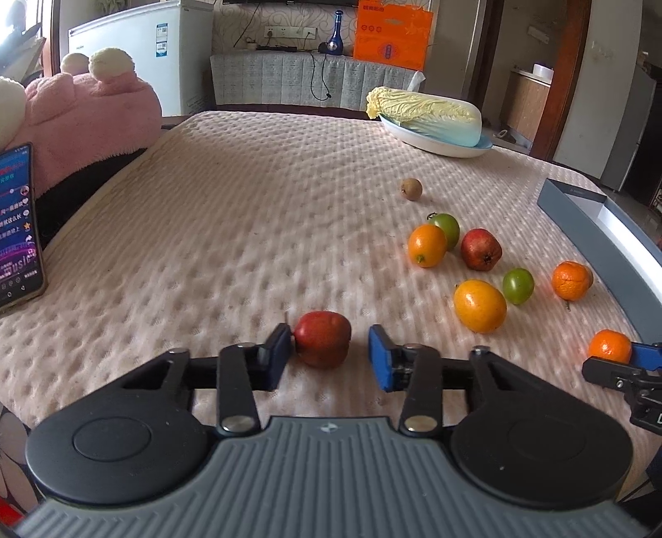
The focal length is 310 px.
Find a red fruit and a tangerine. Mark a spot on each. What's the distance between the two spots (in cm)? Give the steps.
Red fruit: pixel (481, 251), depth ~ 22.3 cm
Tangerine: pixel (426, 245), depth ~ 21.9 cm
Difference in the image plane ~ 4.9 cm
Depth difference = 22.3 - 21.9 = 0.4 cm
Total distance = sqrt(difference in the image plane**2 + depth difference**2) = sqrt(4.9**2 + 0.4**2) = 4.9 cm
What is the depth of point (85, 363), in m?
0.13
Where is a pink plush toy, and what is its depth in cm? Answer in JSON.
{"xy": [81, 118], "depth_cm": 22.1}
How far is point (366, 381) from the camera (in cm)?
15.3
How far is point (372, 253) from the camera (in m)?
0.24
